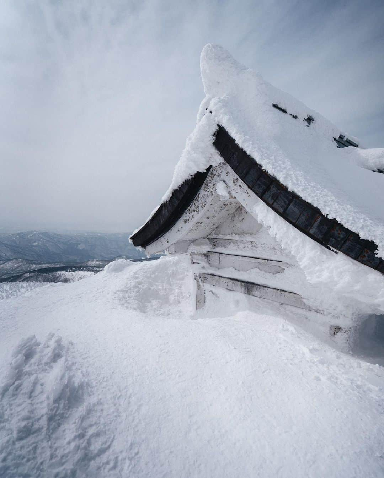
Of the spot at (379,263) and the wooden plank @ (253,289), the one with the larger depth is the wooden plank @ (253,289).
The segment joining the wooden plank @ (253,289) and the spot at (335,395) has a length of 5.8 ft.
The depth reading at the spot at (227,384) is 7.5 ft.
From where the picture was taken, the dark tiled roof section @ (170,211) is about 12.4 ft away.
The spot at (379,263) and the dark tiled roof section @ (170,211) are 8.8 ft apart.
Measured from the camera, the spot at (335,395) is 7.1 ft away.
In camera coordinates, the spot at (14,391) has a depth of 6.4 ft.
